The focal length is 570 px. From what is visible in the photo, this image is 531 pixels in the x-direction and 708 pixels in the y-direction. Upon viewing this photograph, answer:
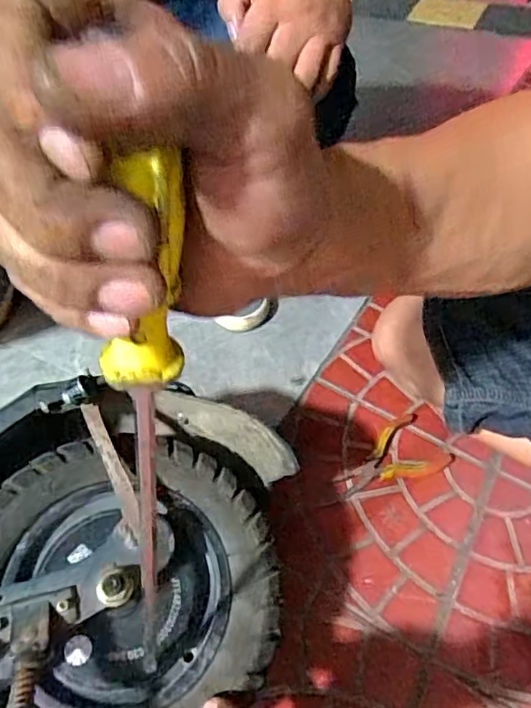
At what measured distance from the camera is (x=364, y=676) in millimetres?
534

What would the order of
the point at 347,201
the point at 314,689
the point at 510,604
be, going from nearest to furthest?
the point at 347,201 → the point at 314,689 → the point at 510,604

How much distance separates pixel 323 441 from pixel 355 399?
0.254ft

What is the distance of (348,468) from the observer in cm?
67.9

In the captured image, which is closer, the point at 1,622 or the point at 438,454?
the point at 1,622

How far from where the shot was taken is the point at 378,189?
0.227m

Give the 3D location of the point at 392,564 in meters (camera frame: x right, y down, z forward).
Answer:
(0.137, 0.226, 0.612)

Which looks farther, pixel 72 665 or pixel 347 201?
pixel 72 665

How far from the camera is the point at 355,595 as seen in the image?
0.583m

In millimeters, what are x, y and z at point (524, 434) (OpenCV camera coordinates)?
(231, 72, 505)

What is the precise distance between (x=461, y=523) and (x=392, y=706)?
21.4 centimetres

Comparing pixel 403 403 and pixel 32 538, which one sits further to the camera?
pixel 403 403

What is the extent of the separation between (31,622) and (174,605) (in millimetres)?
106

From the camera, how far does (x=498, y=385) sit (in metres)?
0.512

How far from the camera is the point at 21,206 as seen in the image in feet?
0.490

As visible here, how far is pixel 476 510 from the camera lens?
2.181ft

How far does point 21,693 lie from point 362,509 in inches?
15.71

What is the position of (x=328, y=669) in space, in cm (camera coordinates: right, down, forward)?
(5.9, 29.7, 53.4)

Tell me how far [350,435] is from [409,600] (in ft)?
0.671

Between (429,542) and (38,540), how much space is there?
410 millimetres

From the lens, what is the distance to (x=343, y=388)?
0.748m

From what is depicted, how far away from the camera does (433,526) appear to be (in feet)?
2.119

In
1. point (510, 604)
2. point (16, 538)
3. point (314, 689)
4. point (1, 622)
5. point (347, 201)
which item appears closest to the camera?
point (347, 201)
